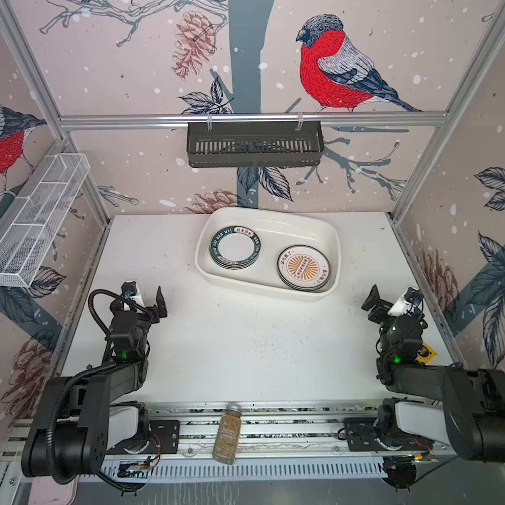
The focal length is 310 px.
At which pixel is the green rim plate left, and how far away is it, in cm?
(235, 247), 110.6 cm
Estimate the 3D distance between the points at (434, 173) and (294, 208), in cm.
49.4
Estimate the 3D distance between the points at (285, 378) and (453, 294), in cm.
58.8
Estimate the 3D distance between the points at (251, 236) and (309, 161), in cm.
34.5
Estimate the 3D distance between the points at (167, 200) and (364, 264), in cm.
78.2
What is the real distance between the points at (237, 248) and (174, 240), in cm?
25.1
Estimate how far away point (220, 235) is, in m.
1.132
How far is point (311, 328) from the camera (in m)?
0.943
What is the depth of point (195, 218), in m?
1.261
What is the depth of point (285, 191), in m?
1.203
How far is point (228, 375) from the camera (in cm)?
84.4
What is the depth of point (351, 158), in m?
1.085
